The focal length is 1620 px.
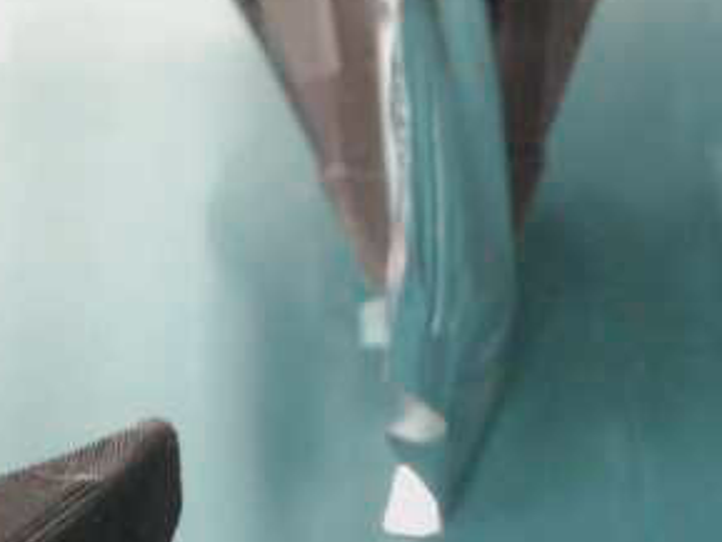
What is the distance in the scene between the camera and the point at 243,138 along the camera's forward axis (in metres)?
0.414

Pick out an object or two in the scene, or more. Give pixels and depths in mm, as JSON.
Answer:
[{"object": "silver zip bag", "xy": [440, 233], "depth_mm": 204}]

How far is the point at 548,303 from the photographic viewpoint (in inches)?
15.63

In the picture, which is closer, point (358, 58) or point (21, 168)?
point (358, 58)

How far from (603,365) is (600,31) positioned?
0.093 meters

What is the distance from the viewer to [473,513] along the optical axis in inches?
14.79

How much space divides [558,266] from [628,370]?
3.2cm

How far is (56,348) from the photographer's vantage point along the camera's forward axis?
392 millimetres

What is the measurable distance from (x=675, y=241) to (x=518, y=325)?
4.6cm

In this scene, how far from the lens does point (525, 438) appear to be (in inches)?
15.07

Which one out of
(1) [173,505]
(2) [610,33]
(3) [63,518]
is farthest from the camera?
(2) [610,33]

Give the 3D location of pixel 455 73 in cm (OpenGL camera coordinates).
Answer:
(1.2, 2.4, -20.1)

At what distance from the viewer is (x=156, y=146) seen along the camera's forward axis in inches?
16.28

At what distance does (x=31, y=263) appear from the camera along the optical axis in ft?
1.316

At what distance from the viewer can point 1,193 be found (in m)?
0.409

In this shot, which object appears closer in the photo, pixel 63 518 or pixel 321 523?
pixel 63 518

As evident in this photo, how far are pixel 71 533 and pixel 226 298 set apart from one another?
0.272 m

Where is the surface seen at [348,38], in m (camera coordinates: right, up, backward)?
(-0.002, 0.046, -0.327)
